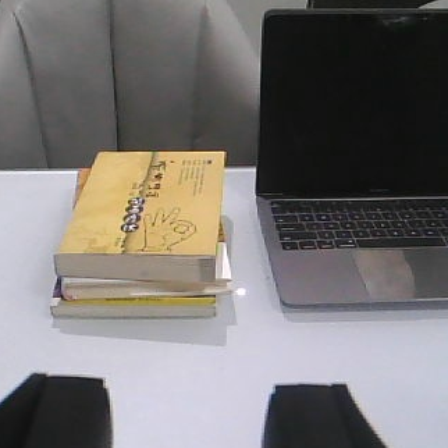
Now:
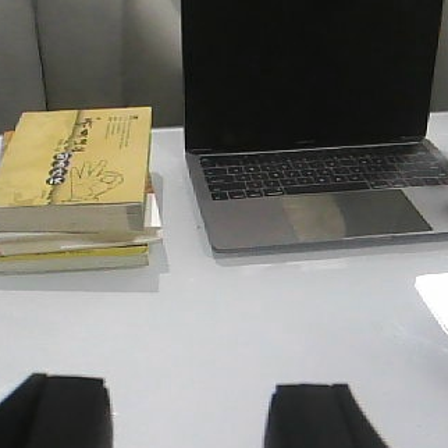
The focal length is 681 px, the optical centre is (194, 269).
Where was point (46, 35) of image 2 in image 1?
[121, 65]
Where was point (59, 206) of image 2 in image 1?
[132, 255]
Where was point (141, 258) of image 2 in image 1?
[209, 309]
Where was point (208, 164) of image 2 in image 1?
[278, 210]
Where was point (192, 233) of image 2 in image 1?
[261, 283]
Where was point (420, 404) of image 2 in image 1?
out of view
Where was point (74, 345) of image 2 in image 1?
[141, 399]
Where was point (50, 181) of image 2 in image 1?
[124, 228]
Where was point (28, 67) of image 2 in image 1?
[102, 96]
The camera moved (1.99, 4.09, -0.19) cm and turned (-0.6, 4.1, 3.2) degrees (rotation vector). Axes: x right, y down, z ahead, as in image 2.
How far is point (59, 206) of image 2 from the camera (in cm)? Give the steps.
Same point in image 1: (132, 255)
Lens distortion: small
Corrected for the turn = (132, 255) rotated by (0.6, -4.1, -3.2) degrees = (82, 253)
Disparity in y = 253 - 206 = 47 px
Pixels from centre = 253 - 269 = -16 px
Depth = (focal length × move down - pixels from centre × move ahead) / disparity = (681 × 4.09 - (-16) × (-0.19)) / 47 = (2785.29 - 3.04) / 47 = 2782.25 / 47 = 59.2 cm
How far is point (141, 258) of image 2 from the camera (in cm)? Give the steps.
Same point in image 1: (209, 309)
Lens distortion: small
Corrected for the turn = (209, 309) rotated by (0.6, -4.1, -3.2) degrees = (162, 302)
Disparity in y = 302 - 258 = 44 px
Pixels from centre = 302 - 269 = 33 px
Depth = (focal length × move down - pixels from centre × move ahead) / disparity = (681 × 4.09 - 33 × (-0.19)) / 44 = (2785.29 - (-6.27)) / 44 = 2791.56 / 44 = 63.4 cm
